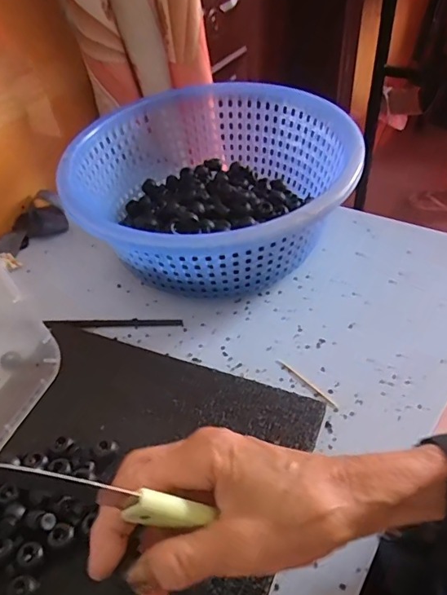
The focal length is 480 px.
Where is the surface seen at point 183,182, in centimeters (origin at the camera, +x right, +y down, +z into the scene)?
(-4.8, -13.7, 57.0)

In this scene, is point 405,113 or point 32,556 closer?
point 32,556

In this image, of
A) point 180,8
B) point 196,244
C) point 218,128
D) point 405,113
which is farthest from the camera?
point 405,113

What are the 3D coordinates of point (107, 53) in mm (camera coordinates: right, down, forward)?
(-125, -263, 516)

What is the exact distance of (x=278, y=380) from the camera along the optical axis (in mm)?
386

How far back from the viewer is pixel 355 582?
28.2 cm

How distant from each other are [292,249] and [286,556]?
26.3 centimetres

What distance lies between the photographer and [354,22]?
4.624ft

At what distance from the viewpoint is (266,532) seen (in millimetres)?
209

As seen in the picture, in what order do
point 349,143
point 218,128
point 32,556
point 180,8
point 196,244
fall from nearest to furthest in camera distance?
1. point 32,556
2. point 196,244
3. point 349,143
4. point 180,8
5. point 218,128

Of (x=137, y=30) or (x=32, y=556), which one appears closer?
(x=32, y=556)

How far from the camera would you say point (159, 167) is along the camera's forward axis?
0.581m

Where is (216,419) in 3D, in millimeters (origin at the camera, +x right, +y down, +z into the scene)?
(-5, 90, 354)

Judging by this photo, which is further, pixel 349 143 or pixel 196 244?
pixel 349 143

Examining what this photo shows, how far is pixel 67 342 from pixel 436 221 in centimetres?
173.8

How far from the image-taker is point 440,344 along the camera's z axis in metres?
0.397

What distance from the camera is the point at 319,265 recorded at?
47.1 cm

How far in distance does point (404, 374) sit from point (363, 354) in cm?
3.5

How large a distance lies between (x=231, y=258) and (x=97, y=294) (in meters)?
0.164

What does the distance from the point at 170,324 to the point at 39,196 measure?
246 millimetres

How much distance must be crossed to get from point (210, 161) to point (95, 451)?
14.43 inches

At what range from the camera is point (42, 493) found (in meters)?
0.308

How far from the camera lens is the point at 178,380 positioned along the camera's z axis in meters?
0.384
